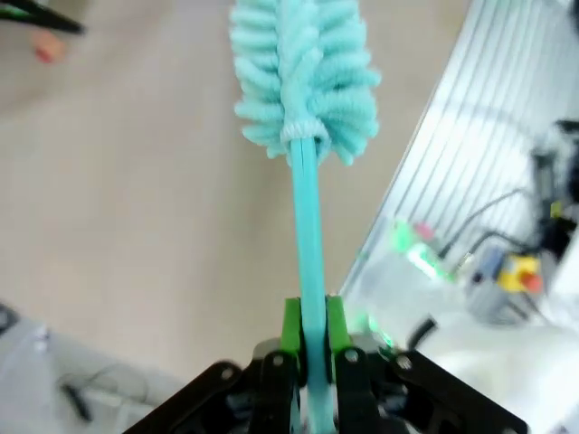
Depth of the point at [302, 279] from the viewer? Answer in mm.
Close to 123 mm.
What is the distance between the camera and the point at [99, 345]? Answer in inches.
The point at [99, 345] sits about 15.2 in away.
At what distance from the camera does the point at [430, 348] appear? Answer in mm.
Looks like 367 mm.
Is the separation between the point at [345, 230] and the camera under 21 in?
yes
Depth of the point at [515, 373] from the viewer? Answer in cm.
I'd estimate 26.1 cm.
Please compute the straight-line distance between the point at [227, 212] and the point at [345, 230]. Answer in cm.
Estimated: 13.7 cm.
